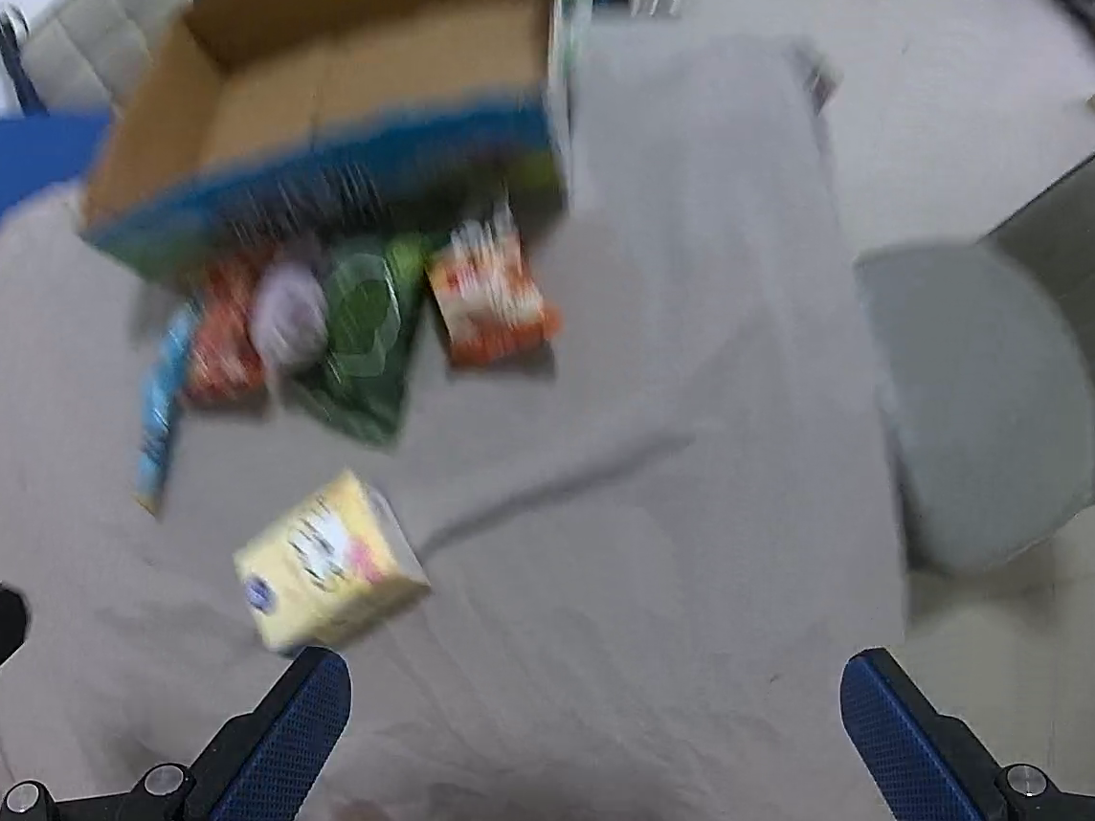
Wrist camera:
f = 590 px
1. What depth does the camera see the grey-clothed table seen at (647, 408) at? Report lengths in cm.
The camera is 27.6cm from the grey-clothed table seen at (647, 408).
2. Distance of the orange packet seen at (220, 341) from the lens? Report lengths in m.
Close to 0.300m.
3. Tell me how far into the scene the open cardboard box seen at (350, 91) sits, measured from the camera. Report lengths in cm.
Its depth is about 32.0cm.
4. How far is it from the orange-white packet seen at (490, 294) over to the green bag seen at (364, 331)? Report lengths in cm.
It comes to 7.3cm.
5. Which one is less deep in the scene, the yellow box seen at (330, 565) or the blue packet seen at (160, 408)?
Pretty sure it's the yellow box.
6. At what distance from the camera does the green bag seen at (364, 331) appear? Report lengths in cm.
Looks like 29.0cm.
